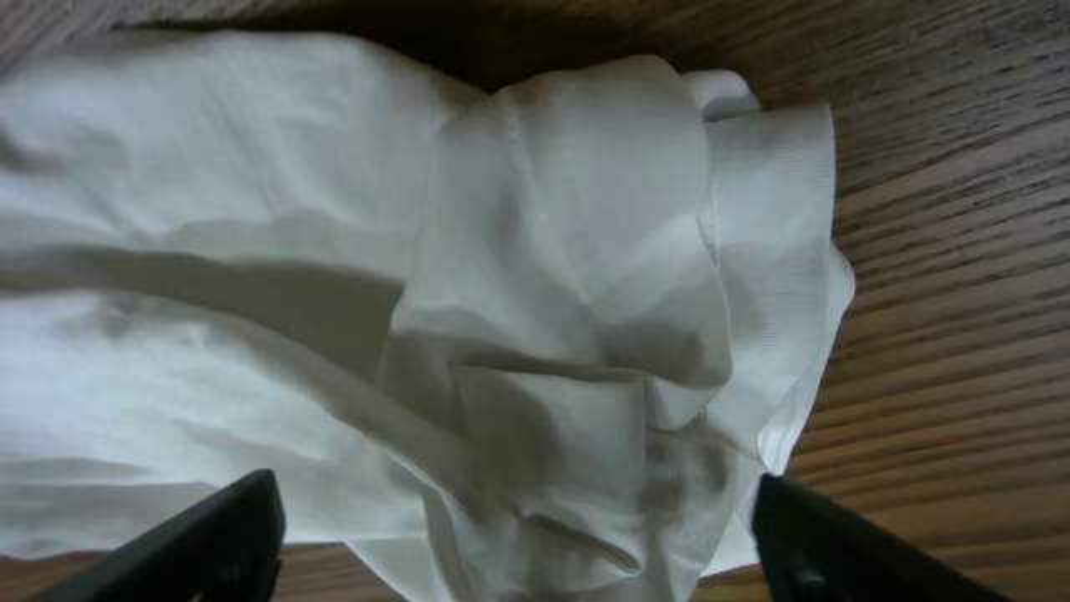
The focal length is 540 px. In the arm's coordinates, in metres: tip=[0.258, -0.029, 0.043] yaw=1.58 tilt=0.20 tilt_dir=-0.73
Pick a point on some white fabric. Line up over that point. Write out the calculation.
White fabric: at (377, 281)
Where the gripper would land: (547, 392)
Error right in the image ≈ -0.045 m
Error up in the image ≈ 0.012 m
Image right, in the arm's axes = (cos(yaw), sin(yaw)) = (cos(1.58), sin(1.58)) = (-0.009, 1.000)
Image up, in the arm's axes = (-sin(yaw), cos(yaw)) = (-1.000, -0.009)
Move = error right × image right + error up × image up = -0.045 × (-0.009, 1.000) + 0.012 × (-1.000, -0.009) = (-0.012, -0.045) m
New position = tip + move = (0.258, -0.029) + (-0.012, -0.045) = (0.246, -0.074) m
Length of the move = √((-0.012)² + (-0.045)²) = 0.047 m
Lined up already (within 0.02 m)? 0.047 ≥ 0.02, so no
